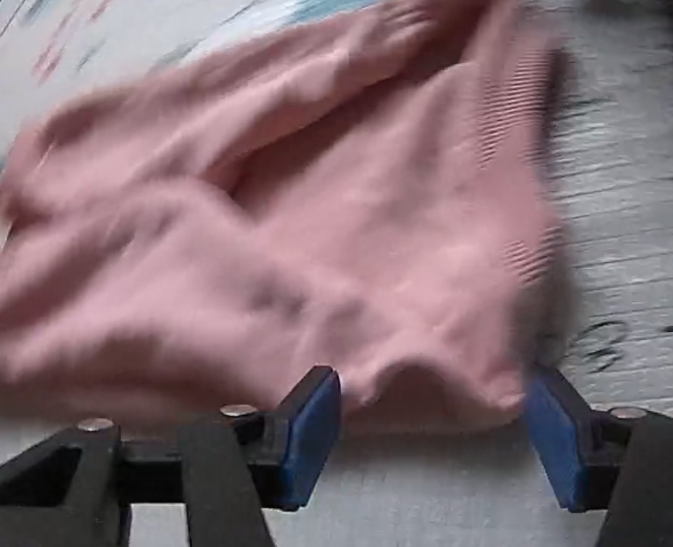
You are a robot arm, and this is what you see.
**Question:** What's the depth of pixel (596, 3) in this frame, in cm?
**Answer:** 24.6 centimeters.

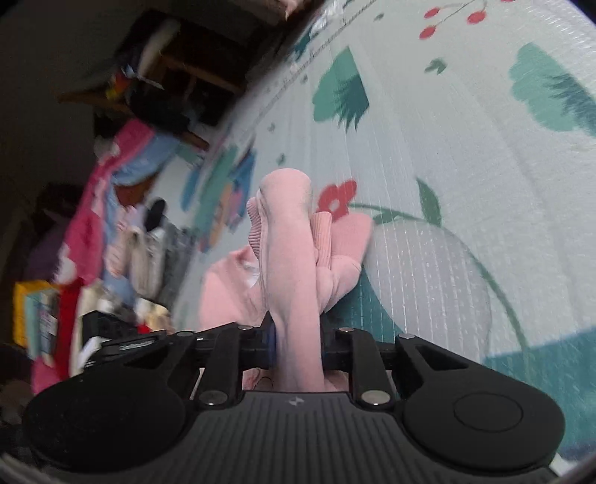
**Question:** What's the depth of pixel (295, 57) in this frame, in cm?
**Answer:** 57.6 centimeters.

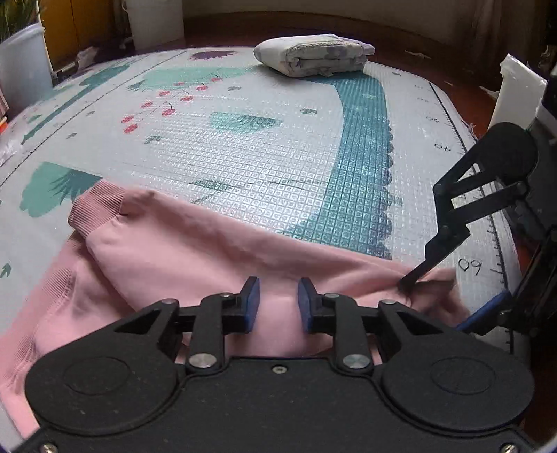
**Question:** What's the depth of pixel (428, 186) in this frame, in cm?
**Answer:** 24.8 centimeters.

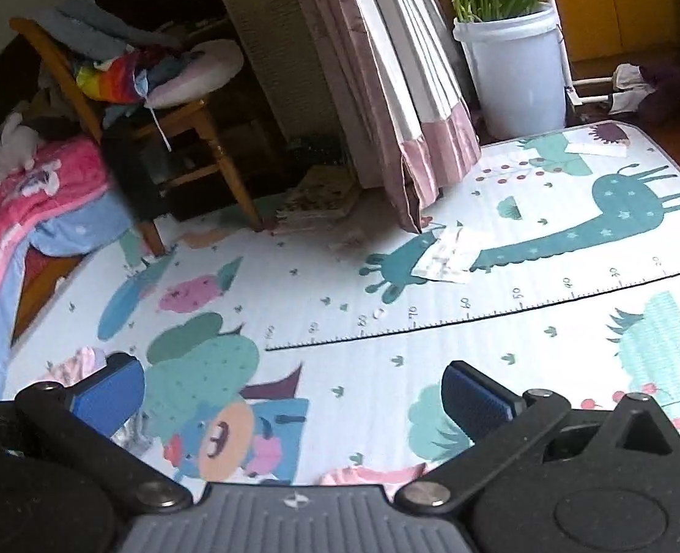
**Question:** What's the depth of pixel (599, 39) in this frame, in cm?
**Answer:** 128.3 centimeters.

